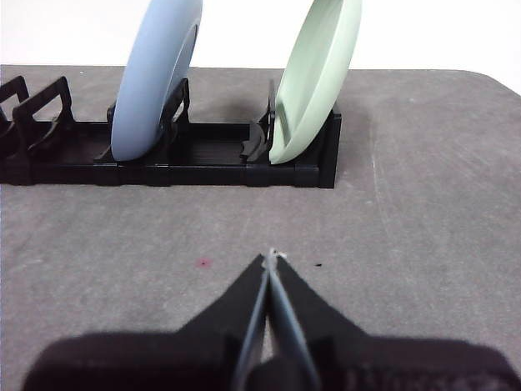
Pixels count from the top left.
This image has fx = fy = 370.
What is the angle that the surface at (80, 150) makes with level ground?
2°.
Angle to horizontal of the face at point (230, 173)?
79°.
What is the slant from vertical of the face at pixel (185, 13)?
6°.
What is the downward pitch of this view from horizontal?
35°.
